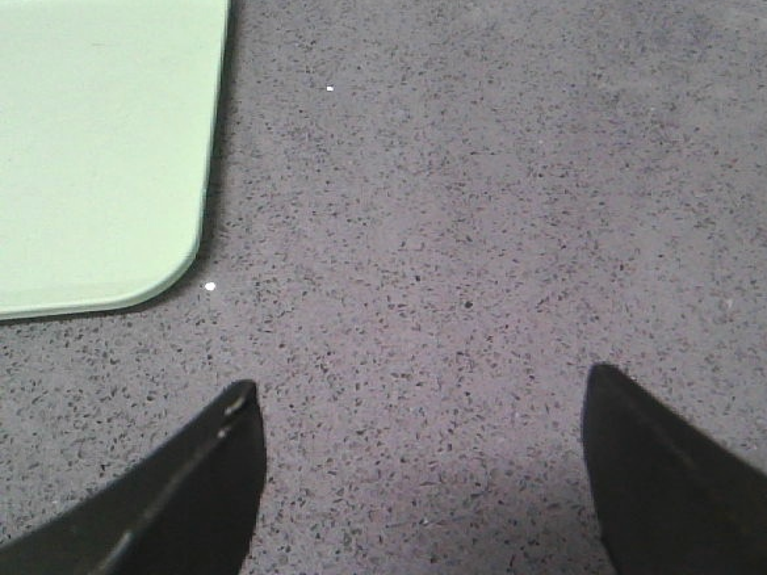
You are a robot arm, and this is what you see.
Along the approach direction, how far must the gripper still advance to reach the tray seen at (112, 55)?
0.312 m.

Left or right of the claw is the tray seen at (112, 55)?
Left.

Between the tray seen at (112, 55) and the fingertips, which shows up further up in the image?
The tray seen at (112, 55).

